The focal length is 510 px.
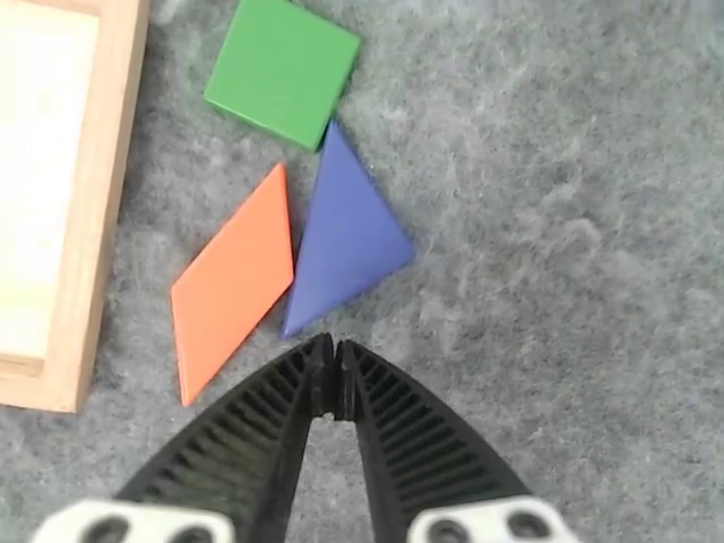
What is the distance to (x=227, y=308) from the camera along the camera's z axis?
0.504ft

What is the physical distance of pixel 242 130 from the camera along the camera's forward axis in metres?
0.158

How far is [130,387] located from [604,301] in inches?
6.13

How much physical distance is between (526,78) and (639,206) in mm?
57

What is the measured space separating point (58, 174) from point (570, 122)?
15.9 cm

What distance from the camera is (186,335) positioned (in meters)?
0.153

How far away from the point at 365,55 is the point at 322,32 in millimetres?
16

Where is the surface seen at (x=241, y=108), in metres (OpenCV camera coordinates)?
(-0.034, -0.047, 0.152)

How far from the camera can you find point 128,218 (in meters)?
0.156

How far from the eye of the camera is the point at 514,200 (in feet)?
0.551

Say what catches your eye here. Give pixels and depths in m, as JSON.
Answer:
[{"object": "green square", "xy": [284, 70], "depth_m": 0.152}, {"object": "purple triangle", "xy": [342, 238], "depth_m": 0.155}]

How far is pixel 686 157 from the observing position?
0.173 meters

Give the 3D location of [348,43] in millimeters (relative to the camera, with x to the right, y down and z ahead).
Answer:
(-2, -66, 153)

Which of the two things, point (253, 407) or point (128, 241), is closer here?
point (253, 407)

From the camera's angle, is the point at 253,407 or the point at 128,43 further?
the point at 128,43

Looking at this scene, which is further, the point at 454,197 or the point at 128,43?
the point at 454,197

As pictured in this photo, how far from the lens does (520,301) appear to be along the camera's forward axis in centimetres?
17.0

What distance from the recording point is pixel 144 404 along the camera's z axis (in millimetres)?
160
